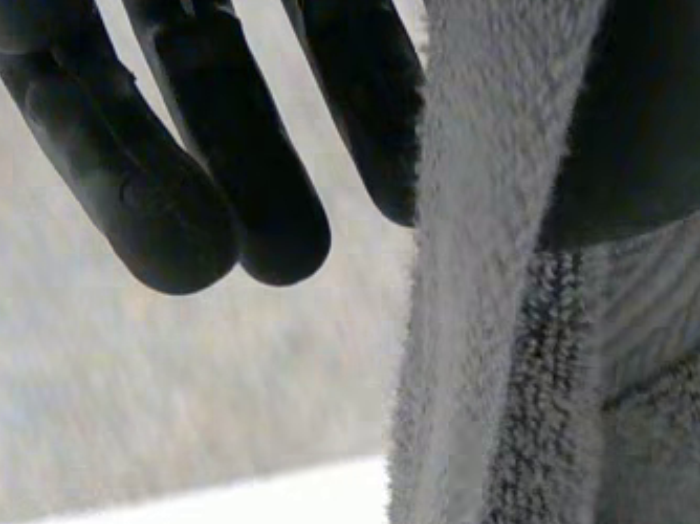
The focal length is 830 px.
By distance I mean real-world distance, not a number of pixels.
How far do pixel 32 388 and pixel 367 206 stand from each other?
26.9 centimetres

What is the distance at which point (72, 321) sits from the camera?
0.586 meters

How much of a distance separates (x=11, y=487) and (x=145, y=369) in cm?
12.0

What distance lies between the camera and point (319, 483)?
0.587m

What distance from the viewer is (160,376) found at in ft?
1.961

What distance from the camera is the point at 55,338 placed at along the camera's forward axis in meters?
0.585

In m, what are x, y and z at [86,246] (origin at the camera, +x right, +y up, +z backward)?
(-0.181, 0.010, -0.586)

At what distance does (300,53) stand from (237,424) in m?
0.275

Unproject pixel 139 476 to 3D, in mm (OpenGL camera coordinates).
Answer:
(-150, -155, -597)

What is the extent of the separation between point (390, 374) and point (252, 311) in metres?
0.116

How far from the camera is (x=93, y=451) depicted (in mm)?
591

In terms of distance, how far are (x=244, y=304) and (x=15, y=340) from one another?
156 millimetres

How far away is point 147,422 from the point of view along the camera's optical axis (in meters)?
0.597

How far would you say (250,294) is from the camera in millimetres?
608

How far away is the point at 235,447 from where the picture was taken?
60.9cm

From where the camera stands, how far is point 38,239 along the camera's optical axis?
0.581m

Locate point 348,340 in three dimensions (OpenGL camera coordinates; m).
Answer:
(0.000, -0.060, -0.622)
